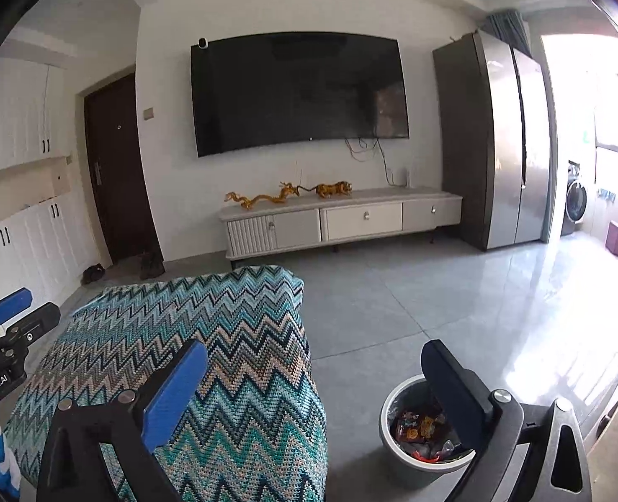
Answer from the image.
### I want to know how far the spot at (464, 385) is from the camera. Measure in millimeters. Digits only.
68

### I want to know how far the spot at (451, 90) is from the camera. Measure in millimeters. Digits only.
1573

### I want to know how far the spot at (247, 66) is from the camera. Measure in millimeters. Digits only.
1405

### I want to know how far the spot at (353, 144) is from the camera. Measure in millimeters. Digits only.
1808

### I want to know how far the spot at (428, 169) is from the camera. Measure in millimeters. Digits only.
1983

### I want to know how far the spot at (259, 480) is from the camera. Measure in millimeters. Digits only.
175

